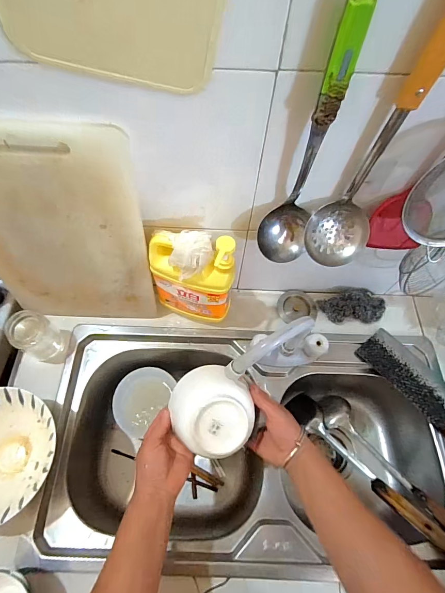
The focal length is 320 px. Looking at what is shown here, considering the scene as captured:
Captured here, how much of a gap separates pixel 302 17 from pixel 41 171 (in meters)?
0.341

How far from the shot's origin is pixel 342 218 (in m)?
0.492

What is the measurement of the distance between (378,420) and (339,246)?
0.455 meters

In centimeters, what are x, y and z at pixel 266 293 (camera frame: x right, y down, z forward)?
(9.8, -0.8, 72.3)

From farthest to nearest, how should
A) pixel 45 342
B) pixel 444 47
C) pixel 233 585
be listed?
pixel 233 585, pixel 45 342, pixel 444 47

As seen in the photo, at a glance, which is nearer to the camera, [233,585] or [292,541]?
[292,541]

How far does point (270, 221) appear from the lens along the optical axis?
482 millimetres

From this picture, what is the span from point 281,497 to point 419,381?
13.33 inches

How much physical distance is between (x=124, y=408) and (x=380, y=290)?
63.0 cm

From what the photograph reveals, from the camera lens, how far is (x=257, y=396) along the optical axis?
0.477 m

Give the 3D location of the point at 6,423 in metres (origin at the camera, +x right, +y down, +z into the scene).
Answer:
(-0.387, 0.227, 0.552)

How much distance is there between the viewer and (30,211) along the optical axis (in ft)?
1.500

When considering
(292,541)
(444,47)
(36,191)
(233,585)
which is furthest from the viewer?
(233,585)

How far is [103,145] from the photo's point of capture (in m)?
0.377

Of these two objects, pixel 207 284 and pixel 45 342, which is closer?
pixel 207 284

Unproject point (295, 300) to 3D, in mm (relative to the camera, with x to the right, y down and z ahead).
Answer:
(158, 7, 703)

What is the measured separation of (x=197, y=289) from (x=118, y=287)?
16.3 cm

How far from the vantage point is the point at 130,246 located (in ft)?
1.692

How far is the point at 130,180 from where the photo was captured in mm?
418

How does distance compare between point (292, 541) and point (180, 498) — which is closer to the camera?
point (292, 541)

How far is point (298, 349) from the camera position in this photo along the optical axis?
2.045 feet

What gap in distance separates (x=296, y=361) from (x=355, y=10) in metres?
0.515

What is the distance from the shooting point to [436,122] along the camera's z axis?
36.8 centimetres
